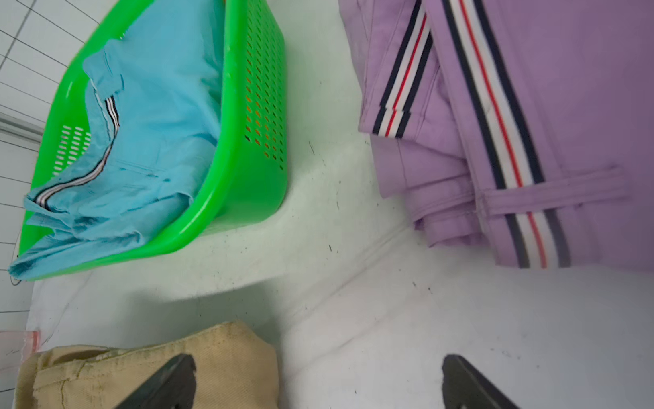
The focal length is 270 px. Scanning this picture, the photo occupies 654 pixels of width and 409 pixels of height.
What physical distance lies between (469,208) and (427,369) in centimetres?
9.1

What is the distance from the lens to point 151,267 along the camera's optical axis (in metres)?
0.33

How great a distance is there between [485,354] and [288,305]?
0.448 ft

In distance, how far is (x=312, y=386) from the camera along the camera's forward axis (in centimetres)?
19.0

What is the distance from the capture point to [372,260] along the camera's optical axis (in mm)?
189

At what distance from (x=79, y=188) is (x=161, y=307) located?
0.473 ft

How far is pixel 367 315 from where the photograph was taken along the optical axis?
18.2 centimetres

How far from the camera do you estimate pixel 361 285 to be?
0.619 feet

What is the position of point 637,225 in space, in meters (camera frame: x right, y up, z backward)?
(0.127, -0.008, -0.112)

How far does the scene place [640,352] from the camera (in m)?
0.12

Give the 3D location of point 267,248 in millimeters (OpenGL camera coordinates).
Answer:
(-53, -37, -240)

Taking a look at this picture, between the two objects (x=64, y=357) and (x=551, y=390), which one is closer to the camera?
(x=551, y=390)

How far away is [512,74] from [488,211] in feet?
0.23

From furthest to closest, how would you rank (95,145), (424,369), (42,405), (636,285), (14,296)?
(14,296)
(95,145)
(42,405)
(424,369)
(636,285)

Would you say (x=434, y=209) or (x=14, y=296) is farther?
(x=14, y=296)

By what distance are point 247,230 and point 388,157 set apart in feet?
0.49

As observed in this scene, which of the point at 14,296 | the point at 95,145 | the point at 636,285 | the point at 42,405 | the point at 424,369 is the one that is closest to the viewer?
the point at 636,285

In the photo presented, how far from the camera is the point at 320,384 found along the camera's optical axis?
0.19m

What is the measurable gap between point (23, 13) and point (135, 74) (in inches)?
14.98

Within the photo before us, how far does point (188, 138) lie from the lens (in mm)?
218

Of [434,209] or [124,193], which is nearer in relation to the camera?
[434,209]

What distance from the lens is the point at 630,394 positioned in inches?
4.61

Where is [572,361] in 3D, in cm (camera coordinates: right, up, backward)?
(11.7, -7.0, -12.8)
